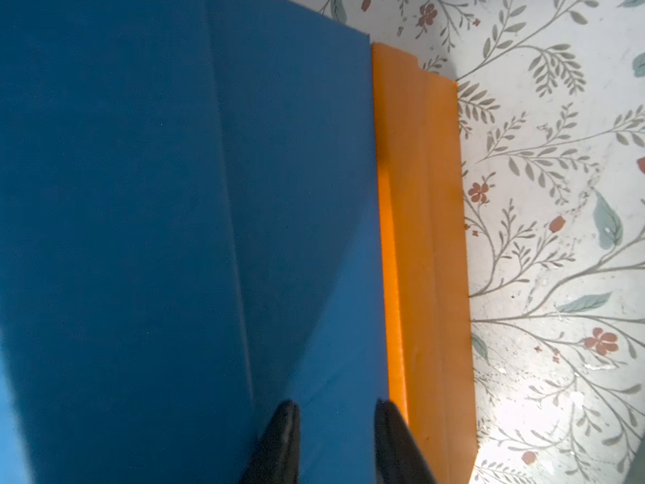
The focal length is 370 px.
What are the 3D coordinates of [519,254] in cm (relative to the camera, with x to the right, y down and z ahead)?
(12.5, 0.7, 23.0)

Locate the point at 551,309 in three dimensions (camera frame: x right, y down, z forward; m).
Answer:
(0.143, 0.038, 0.225)

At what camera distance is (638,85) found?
17.8cm

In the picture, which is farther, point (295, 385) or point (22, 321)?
point (295, 385)

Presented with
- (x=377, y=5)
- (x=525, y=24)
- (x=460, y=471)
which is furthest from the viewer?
(x=377, y=5)

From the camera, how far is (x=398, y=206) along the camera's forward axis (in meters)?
0.15

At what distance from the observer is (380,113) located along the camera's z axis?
0.462 feet

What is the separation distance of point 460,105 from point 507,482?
24.7 cm

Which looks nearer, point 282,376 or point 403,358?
point 282,376

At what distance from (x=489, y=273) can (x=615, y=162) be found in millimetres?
93

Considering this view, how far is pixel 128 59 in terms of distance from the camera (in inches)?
2.37

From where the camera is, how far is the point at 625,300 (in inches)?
7.96

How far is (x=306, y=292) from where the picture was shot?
11.3cm

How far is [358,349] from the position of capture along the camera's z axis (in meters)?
0.14

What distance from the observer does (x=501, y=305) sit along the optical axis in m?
0.24

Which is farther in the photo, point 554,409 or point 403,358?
point 554,409

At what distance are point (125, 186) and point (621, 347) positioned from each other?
26.0 cm

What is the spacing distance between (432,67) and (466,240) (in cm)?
11.1

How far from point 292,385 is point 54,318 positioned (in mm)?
67

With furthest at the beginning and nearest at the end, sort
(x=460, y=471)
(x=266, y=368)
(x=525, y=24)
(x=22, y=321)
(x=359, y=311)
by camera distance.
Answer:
(x=460, y=471)
(x=525, y=24)
(x=359, y=311)
(x=266, y=368)
(x=22, y=321)

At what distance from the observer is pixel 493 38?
21.2 centimetres

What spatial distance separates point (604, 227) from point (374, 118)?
0.511ft

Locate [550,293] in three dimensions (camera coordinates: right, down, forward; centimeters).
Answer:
(14.1, 2.9, 22.4)
